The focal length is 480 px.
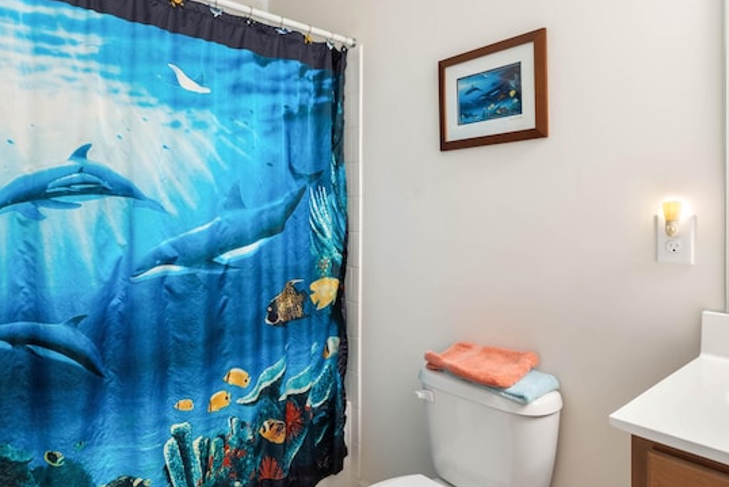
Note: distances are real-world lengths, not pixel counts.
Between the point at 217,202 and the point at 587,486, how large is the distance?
4.74 ft

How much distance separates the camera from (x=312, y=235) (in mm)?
1937

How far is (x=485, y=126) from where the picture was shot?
1.56 metres

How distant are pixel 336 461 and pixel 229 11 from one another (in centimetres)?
206

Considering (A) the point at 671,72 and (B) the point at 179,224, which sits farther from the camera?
(B) the point at 179,224

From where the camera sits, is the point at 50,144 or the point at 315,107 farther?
the point at 315,107

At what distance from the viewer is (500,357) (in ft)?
4.93

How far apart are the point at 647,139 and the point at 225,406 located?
61.5 inches

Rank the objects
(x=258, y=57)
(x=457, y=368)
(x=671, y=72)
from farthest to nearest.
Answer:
(x=258, y=57), (x=457, y=368), (x=671, y=72)

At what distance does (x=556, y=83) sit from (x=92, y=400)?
1.68 meters

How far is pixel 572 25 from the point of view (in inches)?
53.7

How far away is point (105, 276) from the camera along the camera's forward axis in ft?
4.78

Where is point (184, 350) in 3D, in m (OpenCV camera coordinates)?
(-0.61, 0.36, 1.62)

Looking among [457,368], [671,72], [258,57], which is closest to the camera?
[671,72]

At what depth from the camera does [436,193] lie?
1.73 metres

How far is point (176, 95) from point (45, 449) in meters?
1.15

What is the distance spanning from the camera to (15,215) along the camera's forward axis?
130 cm

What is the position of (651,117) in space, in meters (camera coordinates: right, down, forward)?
(0.74, -0.32, 1.24)

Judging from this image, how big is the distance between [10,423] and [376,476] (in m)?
1.35

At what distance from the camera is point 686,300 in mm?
1197

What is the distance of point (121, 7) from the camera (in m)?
1.47

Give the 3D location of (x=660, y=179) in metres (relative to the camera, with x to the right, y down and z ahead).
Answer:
(0.75, -0.16, 1.23)
